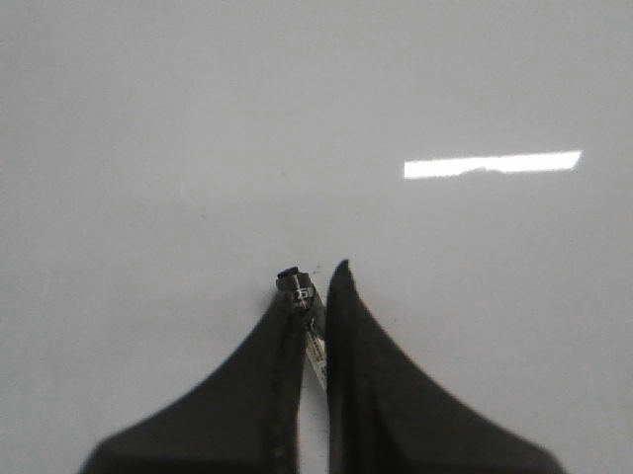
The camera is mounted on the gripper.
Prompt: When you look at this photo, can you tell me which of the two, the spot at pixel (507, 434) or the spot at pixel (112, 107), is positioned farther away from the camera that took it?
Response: the spot at pixel (112, 107)

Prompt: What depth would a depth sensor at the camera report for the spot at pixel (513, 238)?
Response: 27.8 cm

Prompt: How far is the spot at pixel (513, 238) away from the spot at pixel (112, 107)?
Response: 24.8 cm

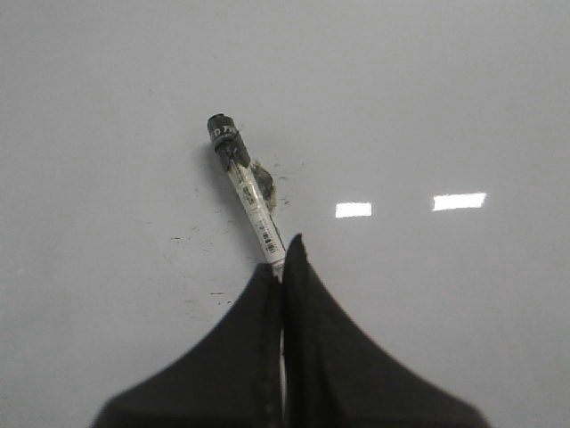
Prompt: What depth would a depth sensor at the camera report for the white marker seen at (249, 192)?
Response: 30.0 cm

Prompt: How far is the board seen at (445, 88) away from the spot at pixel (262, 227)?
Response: 17.4 cm

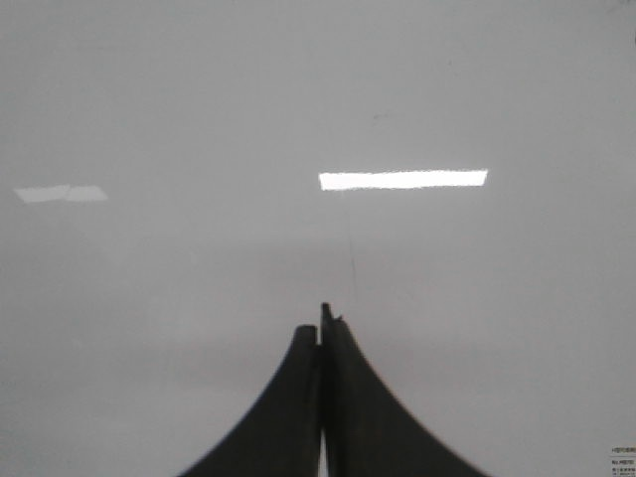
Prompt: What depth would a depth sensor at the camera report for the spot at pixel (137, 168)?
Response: 32.4 cm

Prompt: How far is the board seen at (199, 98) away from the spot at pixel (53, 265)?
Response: 14.8 cm

